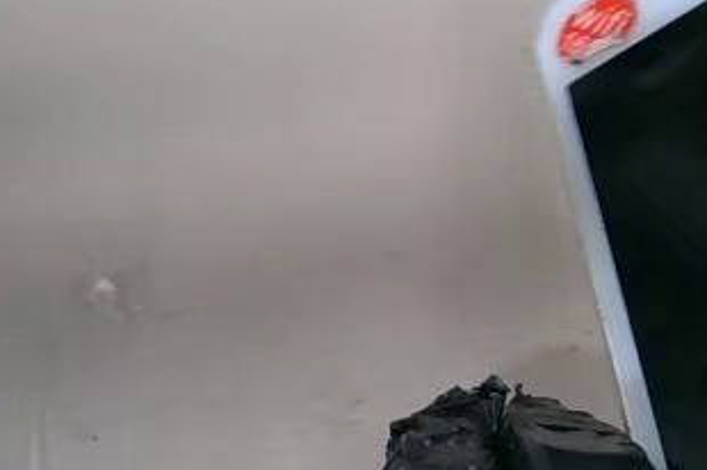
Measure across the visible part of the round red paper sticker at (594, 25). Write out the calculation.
Physical size: about 1.1 cm
Opposite edges: (556, 44), (634, 6)
Size in pixels = sqrt((634 - 556)^2 + (44 - 6)^2) = 87 px
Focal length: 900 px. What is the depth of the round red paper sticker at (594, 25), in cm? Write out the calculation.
Depth = focal length * physical size / size in pixels = 900 * 1.1 / 87 = 11.4 cm
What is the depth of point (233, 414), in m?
0.116
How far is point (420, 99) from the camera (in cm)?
13.0
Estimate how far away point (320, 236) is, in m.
0.124
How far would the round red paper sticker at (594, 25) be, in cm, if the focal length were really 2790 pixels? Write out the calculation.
Depth = focal length * physical size / size in pixels = 2790 * 1.1 / 87 = 35.3 cm
